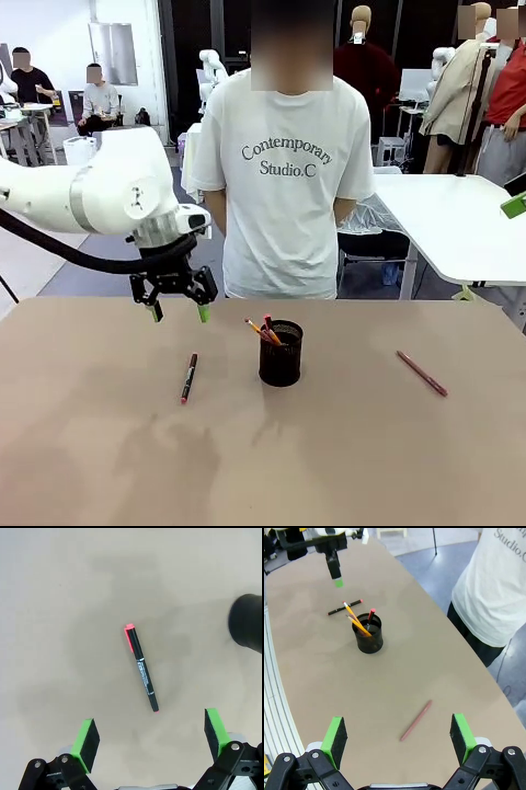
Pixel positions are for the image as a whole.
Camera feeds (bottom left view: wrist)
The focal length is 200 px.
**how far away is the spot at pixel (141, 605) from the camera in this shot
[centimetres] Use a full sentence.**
The spot at pixel (141, 605) lies at roughly 24.8 cm from the camera.

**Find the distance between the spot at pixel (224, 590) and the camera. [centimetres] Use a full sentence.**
The spot at pixel (224, 590) has a depth from the camera of 24.5 cm.

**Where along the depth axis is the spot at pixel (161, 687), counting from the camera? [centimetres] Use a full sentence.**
From where the picture was taken, the spot at pixel (161, 687) is about 28.3 cm away.

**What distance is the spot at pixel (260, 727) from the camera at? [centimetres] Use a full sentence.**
The distance between the lens and the spot at pixel (260, 727) is 32.1 cm.

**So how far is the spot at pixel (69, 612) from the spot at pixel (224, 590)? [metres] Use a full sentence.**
The 3D distance between the spot at pixel (69, 612) and the spot at pixel (224, 590) comes to 0.213 m.

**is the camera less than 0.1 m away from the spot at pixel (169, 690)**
No.

